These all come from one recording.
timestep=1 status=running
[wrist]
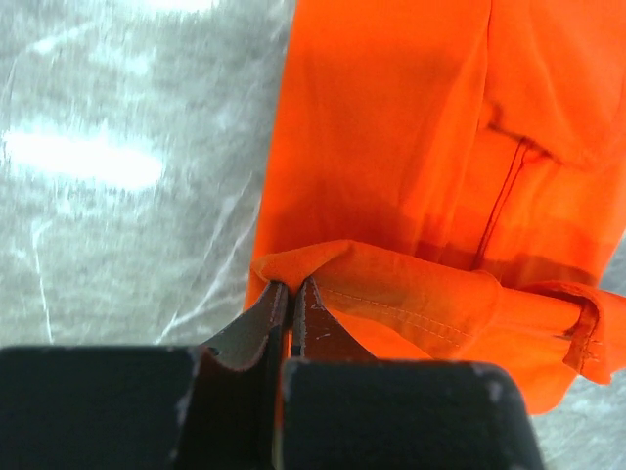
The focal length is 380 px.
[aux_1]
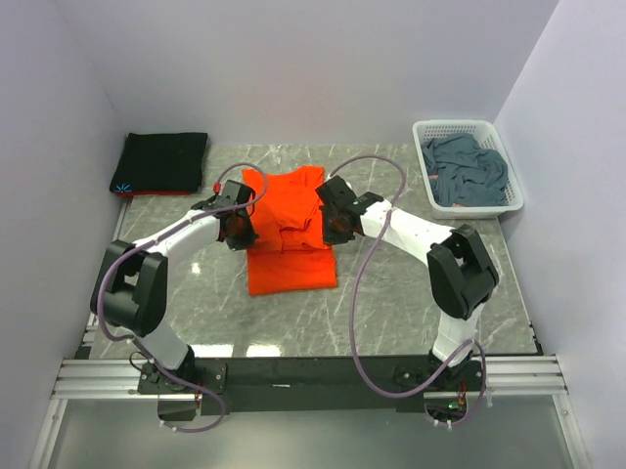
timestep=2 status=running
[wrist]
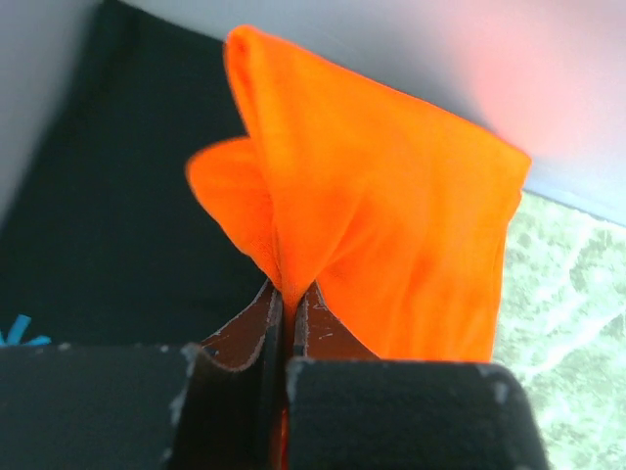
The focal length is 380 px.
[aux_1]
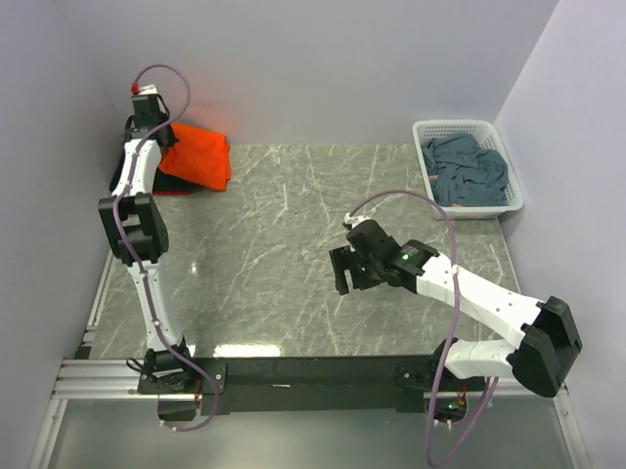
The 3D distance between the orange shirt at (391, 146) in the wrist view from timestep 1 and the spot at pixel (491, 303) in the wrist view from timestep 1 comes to 3 inches.
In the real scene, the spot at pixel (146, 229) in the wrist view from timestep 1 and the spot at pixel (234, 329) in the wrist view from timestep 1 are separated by 4 inches, point to point.
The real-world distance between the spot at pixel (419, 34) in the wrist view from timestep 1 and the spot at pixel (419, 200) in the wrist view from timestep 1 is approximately 3 inches.
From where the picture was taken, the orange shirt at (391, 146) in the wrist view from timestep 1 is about 7 inches away.
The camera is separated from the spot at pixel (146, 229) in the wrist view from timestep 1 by 7 inches.
